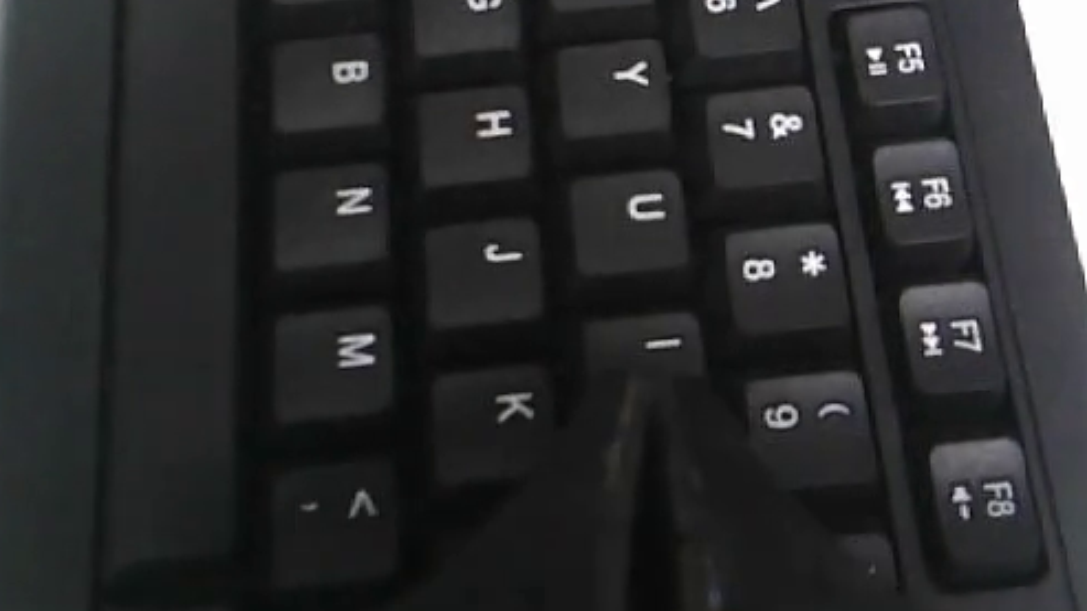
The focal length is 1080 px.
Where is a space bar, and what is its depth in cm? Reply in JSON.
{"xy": [168, 455], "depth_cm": 13.1}
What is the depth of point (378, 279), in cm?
13.7
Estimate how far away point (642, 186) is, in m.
0.14
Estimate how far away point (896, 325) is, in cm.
13.3
